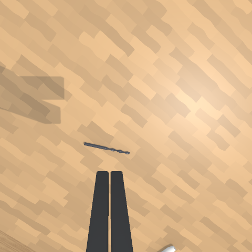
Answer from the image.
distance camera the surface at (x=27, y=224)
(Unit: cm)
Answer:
26.2 centimetres.
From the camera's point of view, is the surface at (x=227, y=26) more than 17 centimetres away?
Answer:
yes
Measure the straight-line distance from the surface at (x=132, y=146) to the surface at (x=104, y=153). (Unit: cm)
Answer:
3.1 centimetres or so.
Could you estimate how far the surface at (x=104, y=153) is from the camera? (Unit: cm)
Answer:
About 24.7 centimetres from the camera.
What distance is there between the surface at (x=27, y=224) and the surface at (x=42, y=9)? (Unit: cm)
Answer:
Roughly 22.9 centimetres.
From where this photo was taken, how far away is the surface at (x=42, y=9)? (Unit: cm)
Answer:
20.5 centimetres or so.
